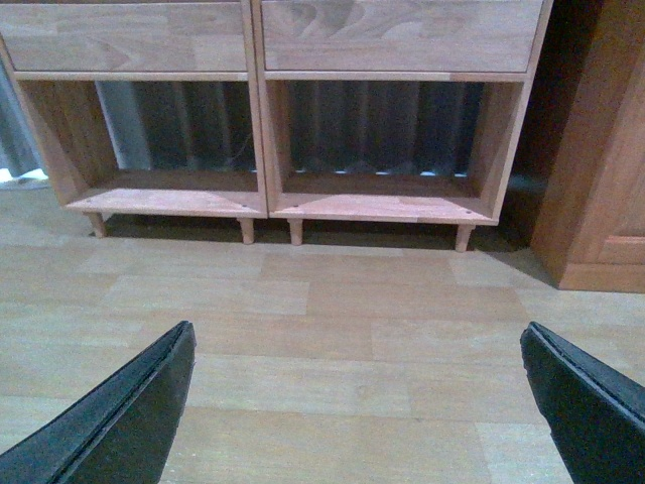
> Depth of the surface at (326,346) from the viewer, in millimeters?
The surface at (326,346) sits about 834 millimeters away.
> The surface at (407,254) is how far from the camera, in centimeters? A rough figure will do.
Around 112 centimeters.
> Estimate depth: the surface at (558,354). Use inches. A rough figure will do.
Maybe 3 inches.
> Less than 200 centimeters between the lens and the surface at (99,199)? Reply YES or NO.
YES
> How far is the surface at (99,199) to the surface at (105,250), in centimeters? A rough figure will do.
It's about 16 centimeters.
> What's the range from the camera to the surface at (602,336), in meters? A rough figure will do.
I'd estimate 0.84 meters.
